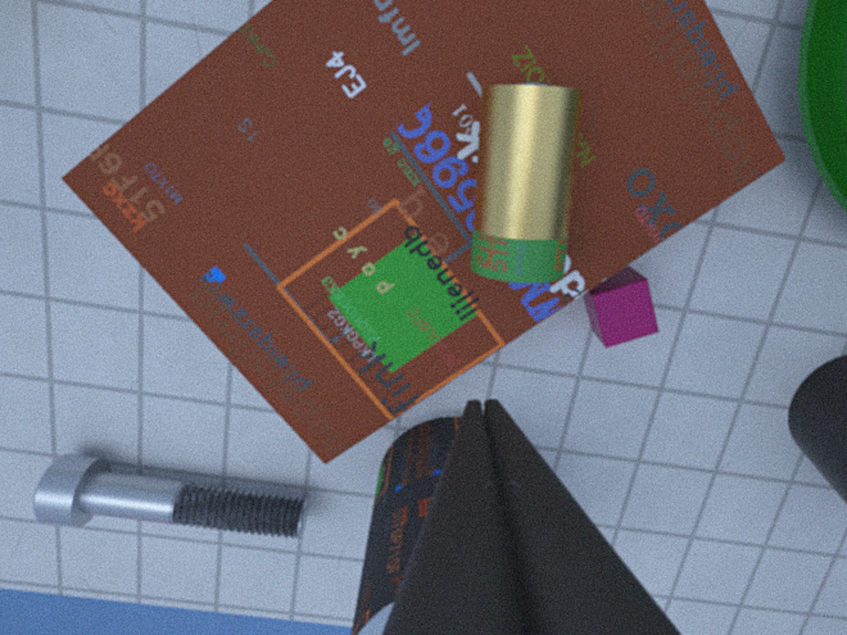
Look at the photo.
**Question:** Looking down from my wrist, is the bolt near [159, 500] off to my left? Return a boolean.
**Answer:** True

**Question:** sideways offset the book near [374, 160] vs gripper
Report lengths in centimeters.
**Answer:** Left 3.3 cm

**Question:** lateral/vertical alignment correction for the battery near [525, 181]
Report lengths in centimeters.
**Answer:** Right 1.7 cm and up 5.0 cm

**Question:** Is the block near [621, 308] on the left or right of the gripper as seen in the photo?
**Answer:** Right

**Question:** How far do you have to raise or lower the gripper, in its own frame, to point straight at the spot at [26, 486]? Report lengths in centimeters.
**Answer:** Down 10.8 cm

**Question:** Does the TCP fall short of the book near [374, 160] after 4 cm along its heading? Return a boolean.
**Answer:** True

